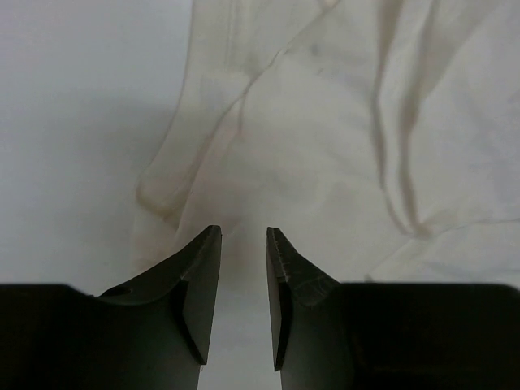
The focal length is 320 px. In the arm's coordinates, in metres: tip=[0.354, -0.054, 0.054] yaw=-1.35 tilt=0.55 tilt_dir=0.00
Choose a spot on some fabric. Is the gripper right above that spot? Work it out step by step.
Fabric: pixel (351, 125)
Spot straight below the gripper: (235, 201)
Offset right in the image ~ 0.066 m
Offset up in the image ~ 0.044 m
Image right, in the arm's axes = (cos(yaw), sin(yaw)) = (cos(-1.35), sin(-1.35)) = (0.219, -0.976)
Image up, in the arm's axes = (-sin(yaw), cos(yaw)) = (0.976, 0.219)
Move = offset right * image right + offset up * image up = 0.066 * (0.219, -0.976) + 0.044 * (0.976, 0.219) = (0.057, -0.055) m
Goal = tip + move = (0.354, -0.054) + (0.057, -0.055) = (0.411, -0.109) m
Length of the move = sqrt(0.057**2 + (-0.055)**2) = 0.079 m
Lined up (within 0.02 m)? 0.079 >= 0.02, so no
